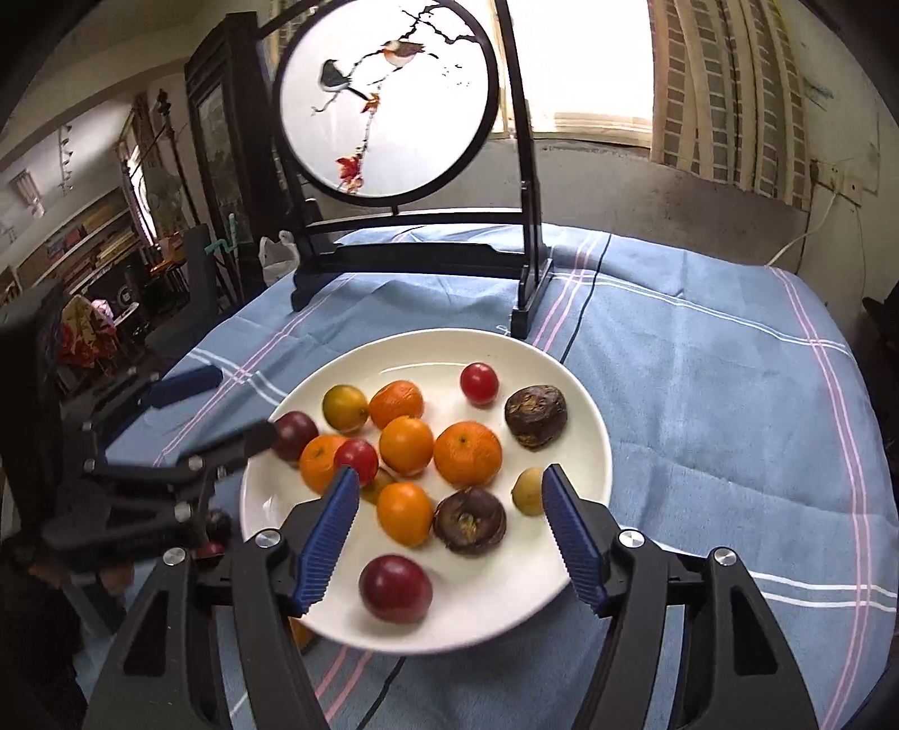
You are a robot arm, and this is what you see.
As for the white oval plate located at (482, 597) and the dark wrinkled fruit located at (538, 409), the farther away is the dark wrinkled fruit.
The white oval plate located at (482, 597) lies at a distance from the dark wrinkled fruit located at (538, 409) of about twelve centimetres.
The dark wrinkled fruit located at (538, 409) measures four centimetres across.
